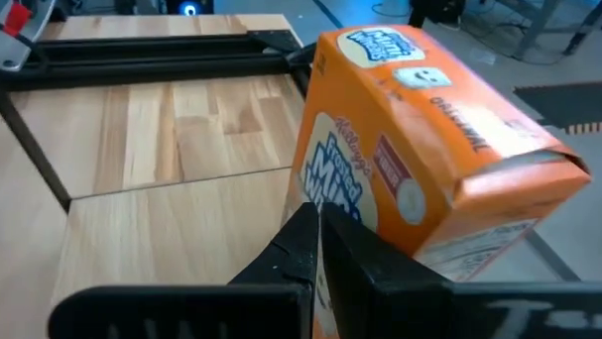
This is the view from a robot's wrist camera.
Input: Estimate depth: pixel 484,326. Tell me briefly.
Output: 3.6 centimeters from the camera.
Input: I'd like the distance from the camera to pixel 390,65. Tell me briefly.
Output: Close to 9.4 centimeters.
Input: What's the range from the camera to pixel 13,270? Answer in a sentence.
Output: It's 20.0 centimeters away.
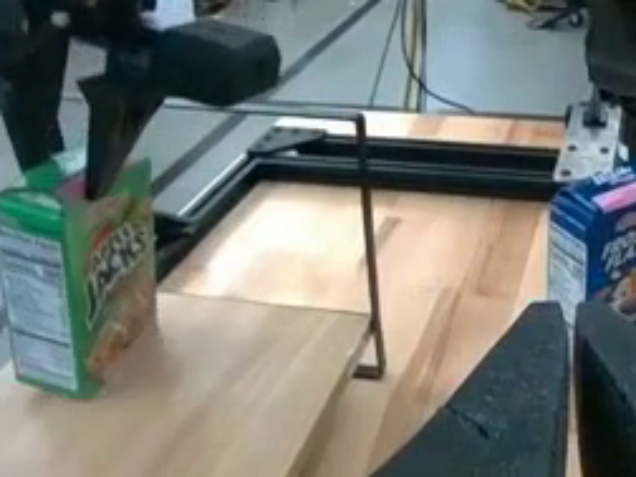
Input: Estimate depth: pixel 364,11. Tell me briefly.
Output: 412.7 centimeters from the camera.
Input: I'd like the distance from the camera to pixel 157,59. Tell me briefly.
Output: Close to 38.0 centimeters.
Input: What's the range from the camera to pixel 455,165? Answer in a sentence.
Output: It's 74.5 centimeters away.
